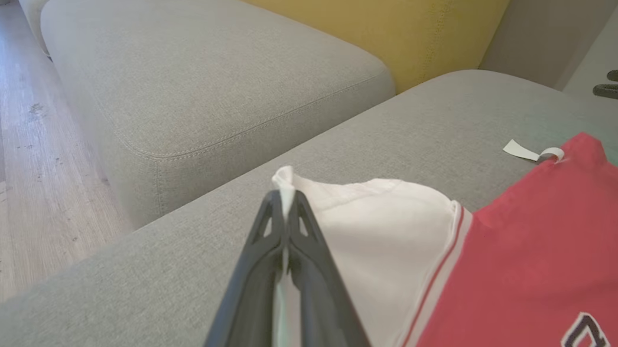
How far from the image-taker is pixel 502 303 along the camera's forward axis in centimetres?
19.7

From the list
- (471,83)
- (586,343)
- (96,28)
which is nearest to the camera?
(586,343)

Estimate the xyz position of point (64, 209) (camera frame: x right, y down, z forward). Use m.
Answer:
(-0.630, 0.094, 0.679)

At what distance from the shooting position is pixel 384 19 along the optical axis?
648mm

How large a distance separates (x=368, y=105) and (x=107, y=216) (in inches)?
26.52

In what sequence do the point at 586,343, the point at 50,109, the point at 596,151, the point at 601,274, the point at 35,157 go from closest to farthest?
the point at 586,343 → the point at 601,274 → the point at 596,151 → the point at 35,157 → the point at 50,109

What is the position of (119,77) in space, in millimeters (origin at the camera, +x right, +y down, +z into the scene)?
(-331, -168, 474)

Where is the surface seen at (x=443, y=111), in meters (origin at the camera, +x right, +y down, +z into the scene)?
(0.187, -0.087, 0.419)

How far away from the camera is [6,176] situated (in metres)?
0.740

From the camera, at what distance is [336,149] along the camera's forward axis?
34.4cm

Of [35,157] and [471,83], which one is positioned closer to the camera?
[471,83]

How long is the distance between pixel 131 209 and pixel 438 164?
415 mm

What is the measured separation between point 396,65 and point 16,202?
102.7 cm

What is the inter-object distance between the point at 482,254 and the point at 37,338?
12.50 inches

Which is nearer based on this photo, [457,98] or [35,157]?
[457,98]

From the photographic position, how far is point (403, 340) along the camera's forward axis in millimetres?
167

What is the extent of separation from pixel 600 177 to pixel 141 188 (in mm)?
539

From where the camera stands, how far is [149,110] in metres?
0.412

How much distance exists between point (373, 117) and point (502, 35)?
61.2cm

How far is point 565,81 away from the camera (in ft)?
2.426

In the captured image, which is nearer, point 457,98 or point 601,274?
point 601,274

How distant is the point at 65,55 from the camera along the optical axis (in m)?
0.600

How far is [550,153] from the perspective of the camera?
0.329 meters
